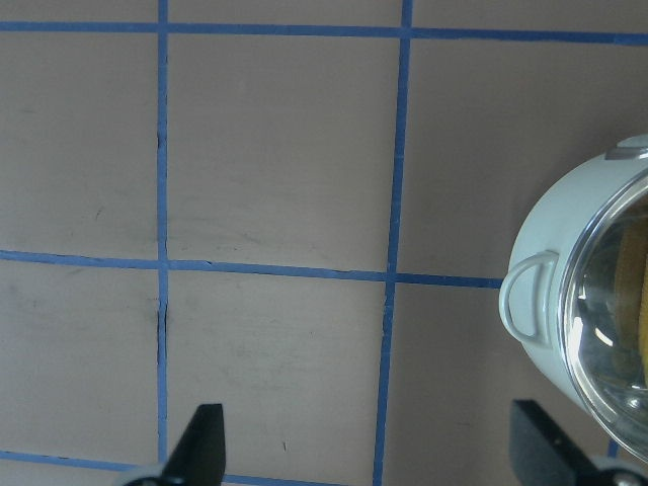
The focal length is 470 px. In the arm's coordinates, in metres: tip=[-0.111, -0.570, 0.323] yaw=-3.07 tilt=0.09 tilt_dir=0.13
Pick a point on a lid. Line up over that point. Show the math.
Lid: pixel (603, 304)
Going straight down, the gripper lands at: (366, 266)
Gap right in the picture ≈ 0.218 m
Gap up in the picture ≈ -0.031 m
Picture right, in the arm's axes = (cos(yaw), sin(yaw)) = (cos(-3.07), sin(-3.07)) = (-0.997, -0.072)
Picture up, in the arm's axes = (-sin(yaw), cos(yaw)) = (0.072, -0.997)
Move = gap right · picture right + gap up · picture up = 0.218 · (-0.997, -0.072) + (-0.031) · (0.072, -0.997) = (-0.220, 0.015) m
New position = tip + move = (-0.111, -0.570) + (-0.220, 0.015) = (-0.331, -0.555) m
Distance to move = √((-0.220)² + 0.015²) = 0.221 m
Lined up to begin with (within 0.02 m)? 0.221 ≥ 0.02, so no
